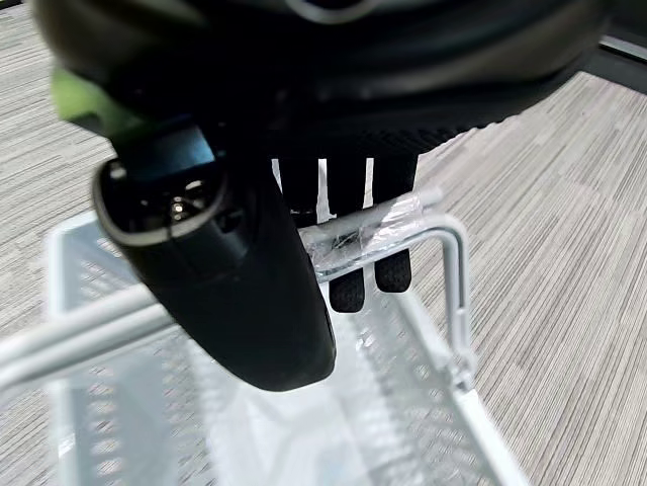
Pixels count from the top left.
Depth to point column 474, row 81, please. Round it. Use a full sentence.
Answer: Point column 474, row 81 appears at a camera distance of 2 inches.
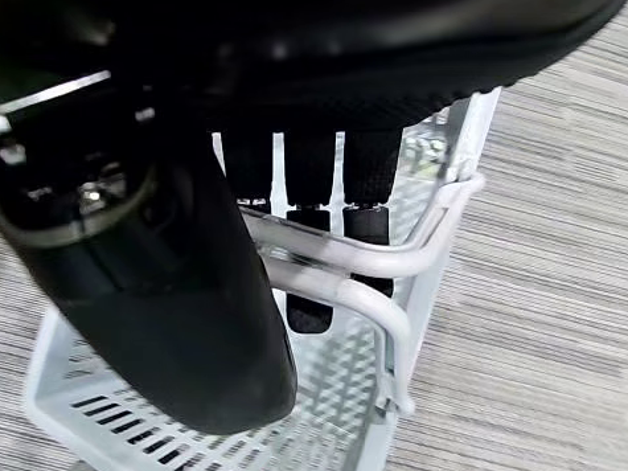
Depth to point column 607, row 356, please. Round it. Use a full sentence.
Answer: Point column 607, row 356 appears at a camera distance of 27 inches.
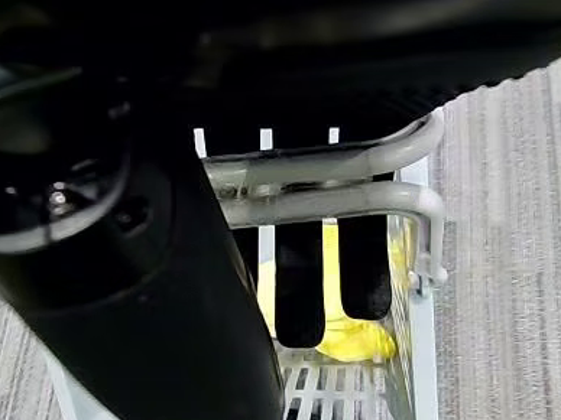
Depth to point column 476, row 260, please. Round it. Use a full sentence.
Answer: Point column 476, row 260 appears at a camera distance of 26 inches.
